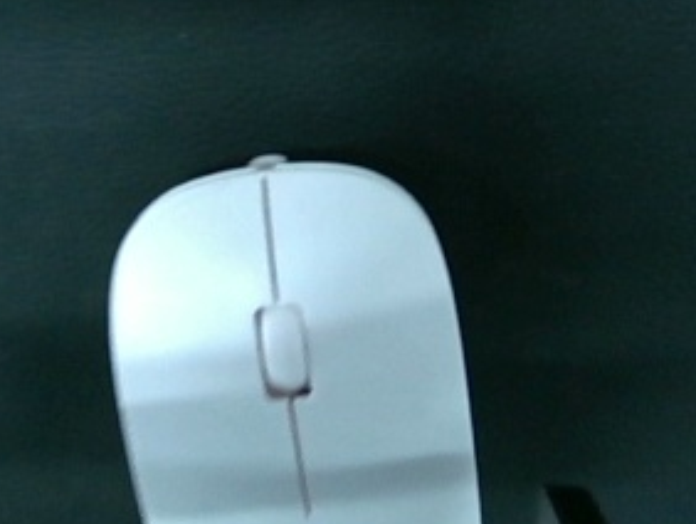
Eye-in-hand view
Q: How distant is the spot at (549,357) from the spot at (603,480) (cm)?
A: 3.3 cm
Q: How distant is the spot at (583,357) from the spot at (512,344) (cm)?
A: 1.4 cm
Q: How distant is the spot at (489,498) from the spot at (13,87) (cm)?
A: 12.1 cm
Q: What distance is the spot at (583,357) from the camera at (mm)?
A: 184 mm
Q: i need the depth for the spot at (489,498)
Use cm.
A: 20.0 cm
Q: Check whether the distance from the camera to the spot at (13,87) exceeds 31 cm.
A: no
